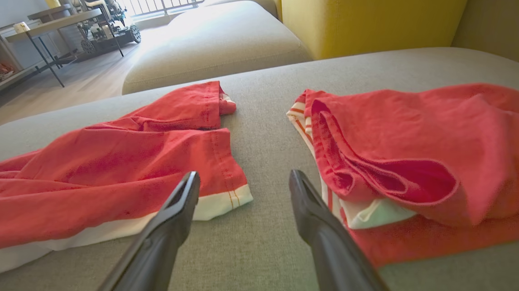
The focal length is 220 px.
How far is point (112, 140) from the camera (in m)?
0.207
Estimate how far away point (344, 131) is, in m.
0.177
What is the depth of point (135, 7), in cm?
349.7
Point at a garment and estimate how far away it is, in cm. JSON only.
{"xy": [75, 194], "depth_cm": 17.2}
